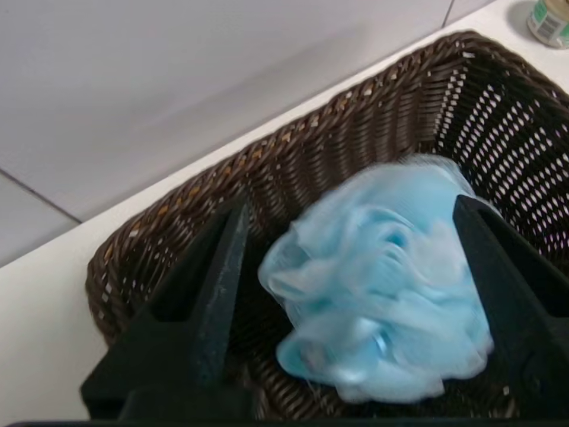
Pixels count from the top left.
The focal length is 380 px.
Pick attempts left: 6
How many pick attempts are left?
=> 6 pick attempts
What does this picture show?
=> A dark gripper reaches over a light blue mesh puff in a brown woven basket, which sits on a white surface beside a pale wall.
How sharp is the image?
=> It is somewhat soft and blurry, especially on the pale, frilly parts.
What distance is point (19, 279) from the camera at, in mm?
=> approx. 326 mm
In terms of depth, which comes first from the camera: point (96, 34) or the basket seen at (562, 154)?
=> point (96, 34)
